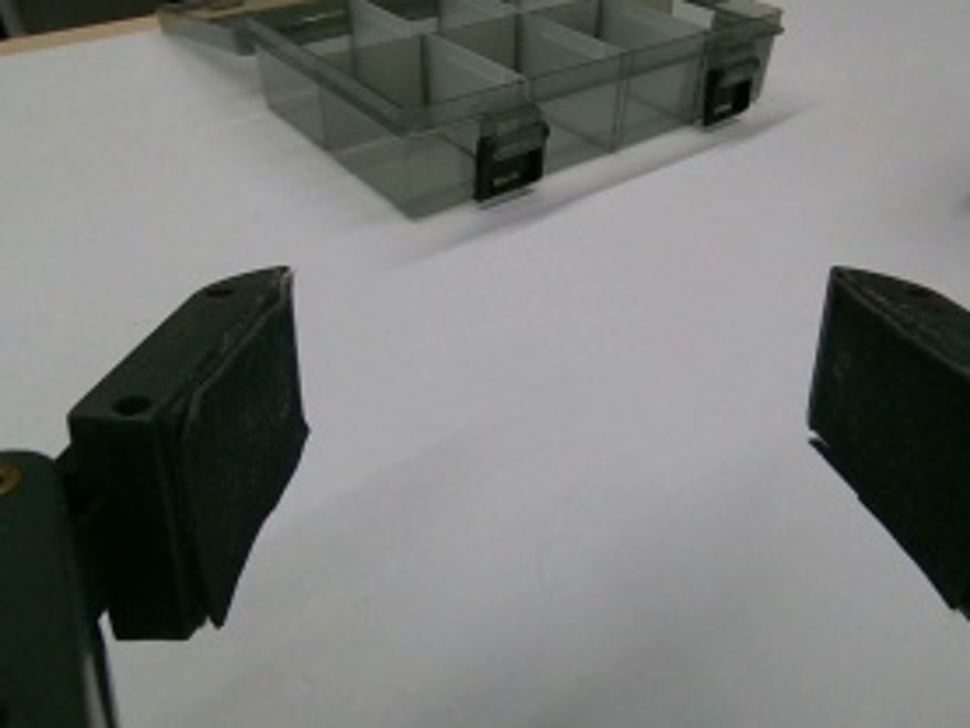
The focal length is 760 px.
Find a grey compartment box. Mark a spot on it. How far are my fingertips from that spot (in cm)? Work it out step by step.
Where the fingertips would meet: pixel (545, 286), depth ~ 10.8 cm
Grey compartment box: pixel (477, 71), depth ~ 27.6 cm
Forward = object depth - fingertip depth = 27.6 - 10.8 = 16.8 cm
Right of the fingertips ~ -1.7 cm
Down from the fingertips ~ -8.5 cm
Straight-line distance = sqrt(forward**2 + right**2 + down**2) = sqrt(16.8**2 + (-1.7)**2 + (-8.5)**2) = 18.9 cm
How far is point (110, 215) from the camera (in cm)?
26.5
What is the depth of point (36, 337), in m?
0.212
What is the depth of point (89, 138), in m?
0.312
